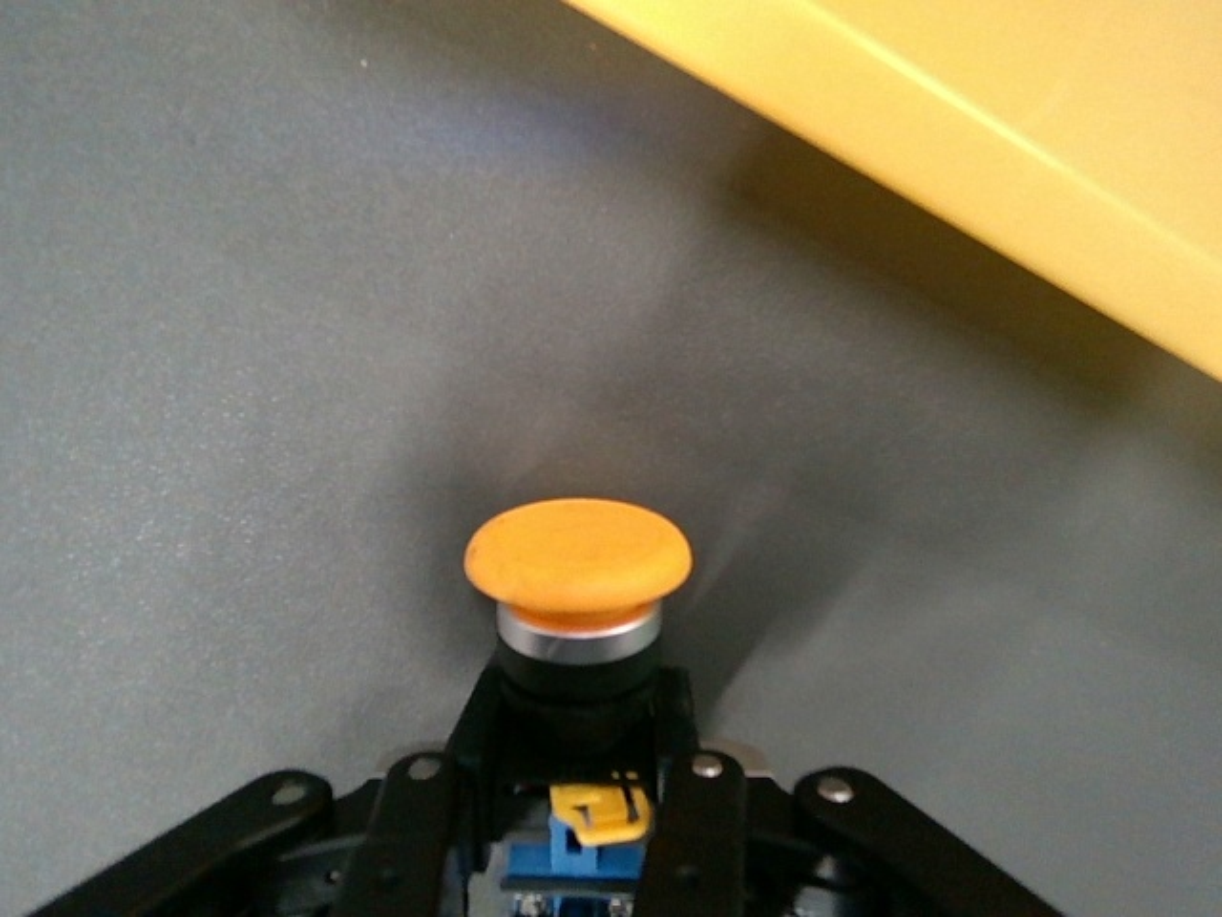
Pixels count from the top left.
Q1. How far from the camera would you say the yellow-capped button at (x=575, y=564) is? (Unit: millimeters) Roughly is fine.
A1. ~122 mm

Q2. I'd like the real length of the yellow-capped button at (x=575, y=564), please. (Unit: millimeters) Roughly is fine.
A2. ~39 mm

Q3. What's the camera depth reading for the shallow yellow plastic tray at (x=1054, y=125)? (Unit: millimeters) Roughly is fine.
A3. ~132 mm

